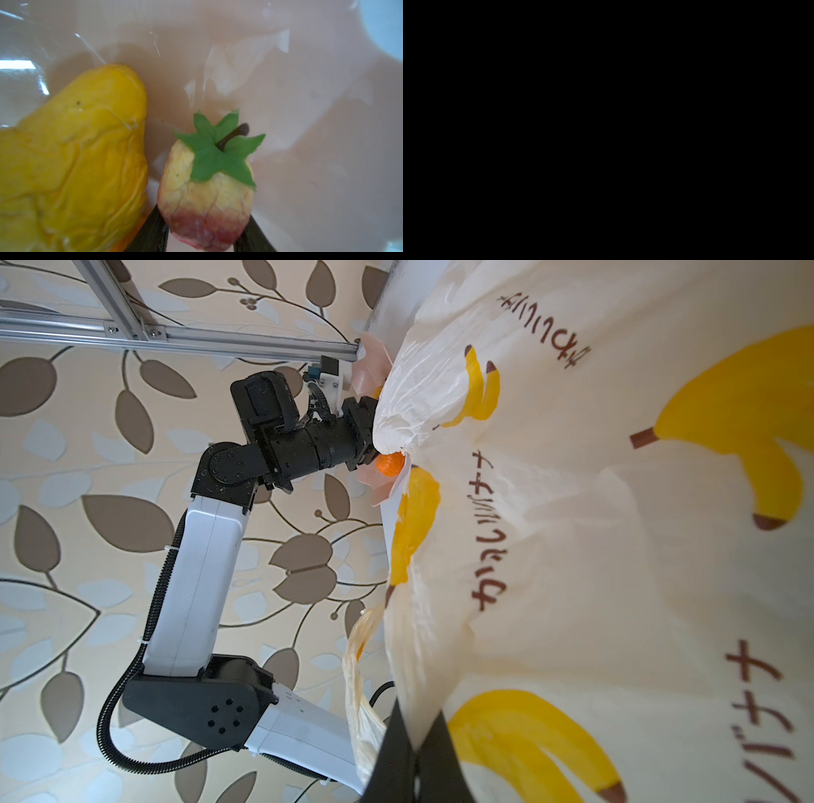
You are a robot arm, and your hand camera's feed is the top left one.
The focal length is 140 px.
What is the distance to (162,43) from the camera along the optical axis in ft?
0.246

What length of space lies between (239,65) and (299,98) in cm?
4.2

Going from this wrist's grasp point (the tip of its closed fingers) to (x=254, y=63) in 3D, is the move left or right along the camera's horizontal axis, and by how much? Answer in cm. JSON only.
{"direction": "right", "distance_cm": 3.0}

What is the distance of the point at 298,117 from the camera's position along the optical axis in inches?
3.52

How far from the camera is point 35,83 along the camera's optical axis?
0.258ft

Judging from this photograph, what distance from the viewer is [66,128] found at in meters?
0.057

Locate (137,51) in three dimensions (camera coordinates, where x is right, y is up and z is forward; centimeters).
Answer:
(-3.4, 3.7, 7.6)

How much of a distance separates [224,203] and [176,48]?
0.077 metres

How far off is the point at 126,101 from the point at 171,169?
1.47 inches

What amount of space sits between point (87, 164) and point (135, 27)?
6.6 cm

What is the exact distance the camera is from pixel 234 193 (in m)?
0.065

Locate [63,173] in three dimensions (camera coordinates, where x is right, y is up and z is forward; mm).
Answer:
(-55, -18, 56)

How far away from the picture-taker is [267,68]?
0.080m

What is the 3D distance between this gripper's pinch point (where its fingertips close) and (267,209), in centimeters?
5.9

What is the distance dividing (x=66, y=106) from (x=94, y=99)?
11mm

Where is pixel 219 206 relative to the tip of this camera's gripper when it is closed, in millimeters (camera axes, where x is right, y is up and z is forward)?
(8, 16, -33)

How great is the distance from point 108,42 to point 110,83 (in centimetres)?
2.7

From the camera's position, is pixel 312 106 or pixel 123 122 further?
pixel 312 106

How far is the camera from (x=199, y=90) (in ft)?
0.274

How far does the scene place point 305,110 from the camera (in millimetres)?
88

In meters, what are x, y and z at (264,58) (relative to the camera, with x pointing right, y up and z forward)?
(0.036, 0.035, 0.079)

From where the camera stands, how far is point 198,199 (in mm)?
64
